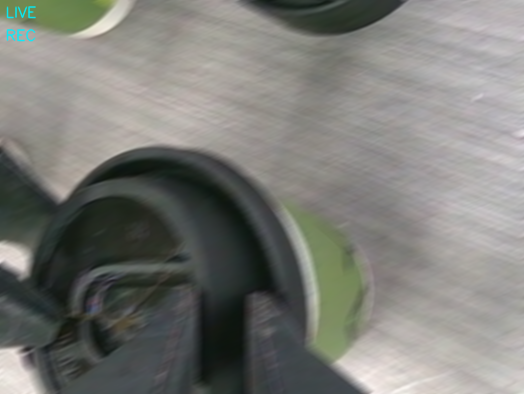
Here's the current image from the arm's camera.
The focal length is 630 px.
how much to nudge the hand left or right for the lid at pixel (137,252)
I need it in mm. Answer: For the lid at pixel (137,252): 21 millimeters left.
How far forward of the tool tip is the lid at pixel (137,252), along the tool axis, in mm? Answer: 16 millimeters along the approach axis.
